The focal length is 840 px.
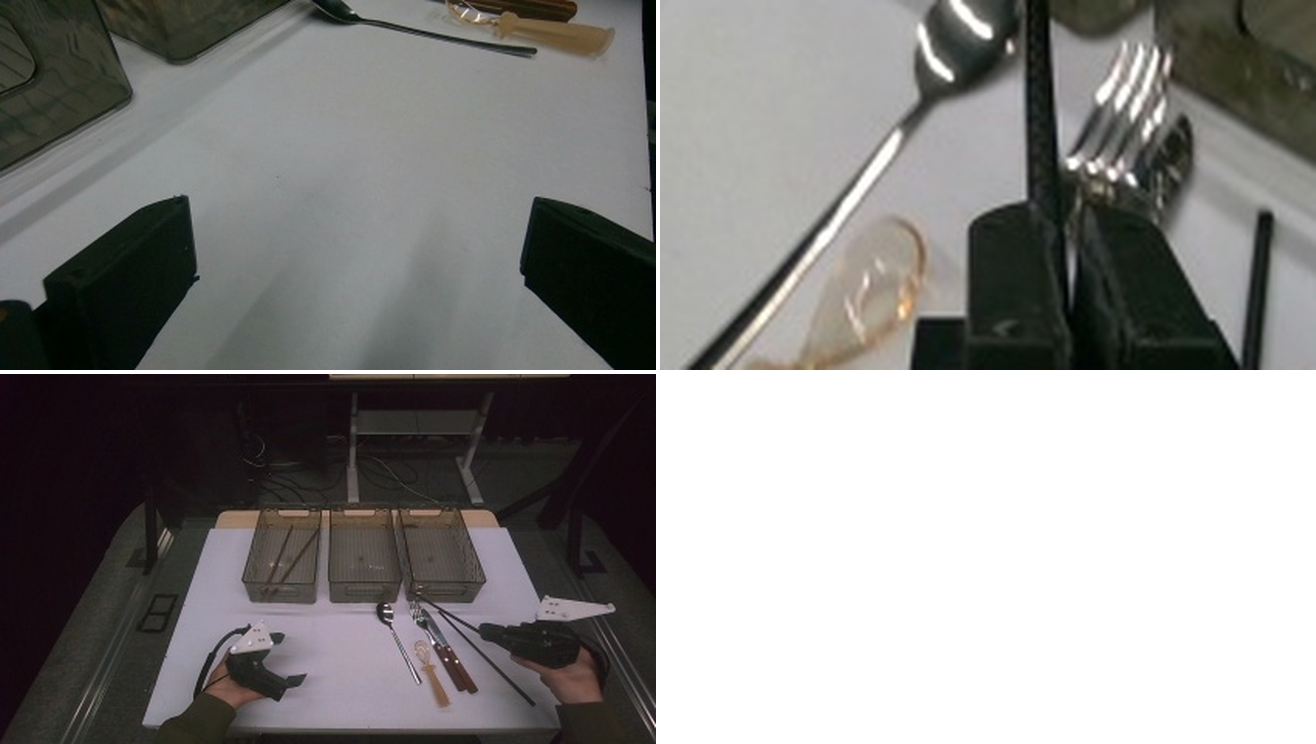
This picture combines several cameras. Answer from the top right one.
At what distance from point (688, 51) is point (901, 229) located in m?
0.137

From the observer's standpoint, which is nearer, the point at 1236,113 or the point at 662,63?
the point at 1236,113

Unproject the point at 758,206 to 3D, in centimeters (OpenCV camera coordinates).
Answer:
(-7.2, 0.7, 26.2)

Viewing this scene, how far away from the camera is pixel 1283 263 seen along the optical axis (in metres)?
0.225

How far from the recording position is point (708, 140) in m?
0.286

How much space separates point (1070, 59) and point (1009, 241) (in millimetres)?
206

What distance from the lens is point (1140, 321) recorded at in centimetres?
7.5

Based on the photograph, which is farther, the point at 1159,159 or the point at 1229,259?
the point at 1159,159

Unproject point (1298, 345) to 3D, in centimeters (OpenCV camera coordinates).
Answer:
(7.7, 4.0, 20.9)

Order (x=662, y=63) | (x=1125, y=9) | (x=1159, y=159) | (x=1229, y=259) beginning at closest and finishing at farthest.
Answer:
(x=1229, y=259) → (x=1159, y=159) → (x=1125, y=9) → (x=662, y=63)

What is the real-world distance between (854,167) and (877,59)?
54 mm

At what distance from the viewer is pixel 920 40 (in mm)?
291

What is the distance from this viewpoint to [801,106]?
0.293 meters

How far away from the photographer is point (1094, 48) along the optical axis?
0.294m

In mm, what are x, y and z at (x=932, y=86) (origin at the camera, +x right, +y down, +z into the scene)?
(-19, -33, 284)

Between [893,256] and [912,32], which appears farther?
[912,32]

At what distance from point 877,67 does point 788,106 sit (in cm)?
3.4

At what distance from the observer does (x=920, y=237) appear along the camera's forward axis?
8.95 inches

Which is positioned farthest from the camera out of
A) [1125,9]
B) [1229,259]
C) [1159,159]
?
[1125,9]

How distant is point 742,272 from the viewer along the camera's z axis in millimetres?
245

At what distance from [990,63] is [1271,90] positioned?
0.092 m

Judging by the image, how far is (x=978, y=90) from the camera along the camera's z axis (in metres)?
0.286

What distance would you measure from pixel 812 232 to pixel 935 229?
38 mm
